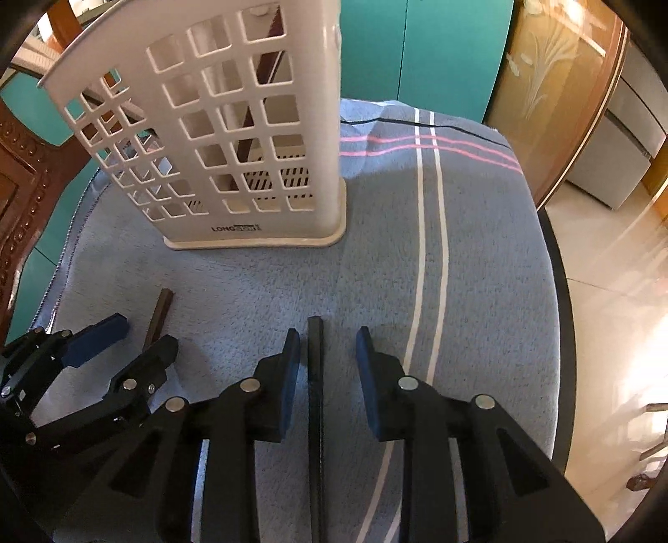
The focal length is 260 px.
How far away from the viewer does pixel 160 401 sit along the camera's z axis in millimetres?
120

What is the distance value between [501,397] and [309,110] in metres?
0.174

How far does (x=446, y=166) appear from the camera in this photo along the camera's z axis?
18.0 cm

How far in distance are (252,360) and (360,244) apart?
3.80 inches

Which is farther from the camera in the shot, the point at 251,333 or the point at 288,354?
the point at 251,333

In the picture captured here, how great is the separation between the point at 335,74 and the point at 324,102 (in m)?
0.014

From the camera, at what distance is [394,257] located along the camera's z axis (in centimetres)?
15.5

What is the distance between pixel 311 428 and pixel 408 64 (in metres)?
1.226

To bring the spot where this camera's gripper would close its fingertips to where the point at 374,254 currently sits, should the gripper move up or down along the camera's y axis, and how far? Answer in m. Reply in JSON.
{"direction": "up", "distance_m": 0.047}

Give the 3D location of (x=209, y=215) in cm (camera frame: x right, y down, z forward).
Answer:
(-7.7, -3.5, 14.8)

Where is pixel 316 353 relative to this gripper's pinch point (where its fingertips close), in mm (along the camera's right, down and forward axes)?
(-8, 7, 1)

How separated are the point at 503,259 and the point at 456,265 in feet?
0.122

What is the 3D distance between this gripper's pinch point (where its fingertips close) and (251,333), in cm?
4.8

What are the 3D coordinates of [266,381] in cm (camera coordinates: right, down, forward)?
(-2.3, 4.0, 8.5)

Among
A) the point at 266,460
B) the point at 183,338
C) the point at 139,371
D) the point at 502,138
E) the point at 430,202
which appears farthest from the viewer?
the point at 502,138

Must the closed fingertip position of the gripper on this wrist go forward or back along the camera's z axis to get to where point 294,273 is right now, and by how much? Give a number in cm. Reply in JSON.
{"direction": "forward", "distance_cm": 2.8}

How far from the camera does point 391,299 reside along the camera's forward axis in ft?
0.473

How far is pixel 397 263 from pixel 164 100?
15.7cm

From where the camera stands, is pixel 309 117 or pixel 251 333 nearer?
pixel 309 117

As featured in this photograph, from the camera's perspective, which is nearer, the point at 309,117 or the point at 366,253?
the point at 309,117

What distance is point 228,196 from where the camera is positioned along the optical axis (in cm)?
13.4

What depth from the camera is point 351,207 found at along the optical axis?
0.175 meters

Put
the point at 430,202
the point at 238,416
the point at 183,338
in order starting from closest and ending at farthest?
1. the point at 238,416
2. the point at 183,338
3. the point at 430,202

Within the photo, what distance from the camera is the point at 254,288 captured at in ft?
0.503

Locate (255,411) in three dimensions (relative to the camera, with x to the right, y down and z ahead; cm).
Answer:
(-2.3, 4.5, 7.0)

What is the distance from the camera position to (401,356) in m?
0.129

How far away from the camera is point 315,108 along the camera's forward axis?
9.2 cm
